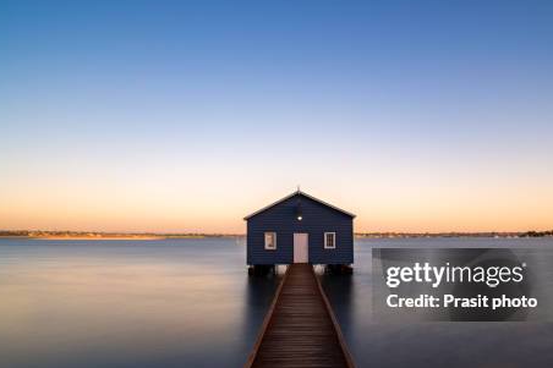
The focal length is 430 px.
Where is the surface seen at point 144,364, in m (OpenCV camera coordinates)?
(-4.23, 5.88, 13.92)

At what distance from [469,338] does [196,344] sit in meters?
10.8

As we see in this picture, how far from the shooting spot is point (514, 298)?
29295 mm

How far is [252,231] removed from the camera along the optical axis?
94.4ft

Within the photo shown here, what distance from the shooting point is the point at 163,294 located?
101ft

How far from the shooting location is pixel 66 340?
17.6 m

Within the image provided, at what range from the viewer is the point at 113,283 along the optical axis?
38.5 meters

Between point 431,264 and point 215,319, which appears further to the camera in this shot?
point 431,264

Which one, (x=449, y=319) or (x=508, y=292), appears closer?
(x=449, y=319)

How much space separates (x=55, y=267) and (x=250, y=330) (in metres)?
50.4

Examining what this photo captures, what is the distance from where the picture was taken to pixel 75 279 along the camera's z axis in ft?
139

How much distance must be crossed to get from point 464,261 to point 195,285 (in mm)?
40693

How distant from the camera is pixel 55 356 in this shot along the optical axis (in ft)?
50.0

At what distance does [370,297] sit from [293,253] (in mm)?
5830

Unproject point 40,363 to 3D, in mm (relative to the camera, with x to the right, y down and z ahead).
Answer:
(-7766, 5985, 14490)

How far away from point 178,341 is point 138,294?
15.3 metres

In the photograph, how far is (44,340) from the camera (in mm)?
17690

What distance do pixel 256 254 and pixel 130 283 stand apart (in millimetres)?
15324

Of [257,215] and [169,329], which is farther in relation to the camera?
[257,215]

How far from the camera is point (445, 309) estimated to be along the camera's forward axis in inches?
910

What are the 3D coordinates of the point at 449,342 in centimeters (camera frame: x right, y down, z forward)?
(667, 614, 1584)

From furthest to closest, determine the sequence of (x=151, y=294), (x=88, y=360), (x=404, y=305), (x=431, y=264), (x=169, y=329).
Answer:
(x=431, y=264) → (x=151, y=294) → (x=404, y=305) → (x=169, y=329) → (x=88, y=360)

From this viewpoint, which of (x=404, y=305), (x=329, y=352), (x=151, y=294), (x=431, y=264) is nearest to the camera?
(x=329, y=352)
